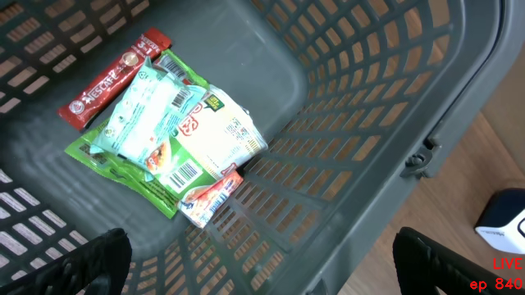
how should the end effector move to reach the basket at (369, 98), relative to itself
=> right by 0.101 metres / up by 0.004 metres / forward by 0.175 metres
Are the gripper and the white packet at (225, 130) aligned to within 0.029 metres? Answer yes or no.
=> no
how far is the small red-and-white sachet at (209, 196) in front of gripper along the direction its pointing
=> 0.171 metres
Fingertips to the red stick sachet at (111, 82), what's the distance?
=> 0.308 metres
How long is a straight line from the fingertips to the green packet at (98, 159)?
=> 0.283 metres
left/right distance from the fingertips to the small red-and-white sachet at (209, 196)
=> left by 0.059 metres
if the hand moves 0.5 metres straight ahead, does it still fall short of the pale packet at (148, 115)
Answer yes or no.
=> no
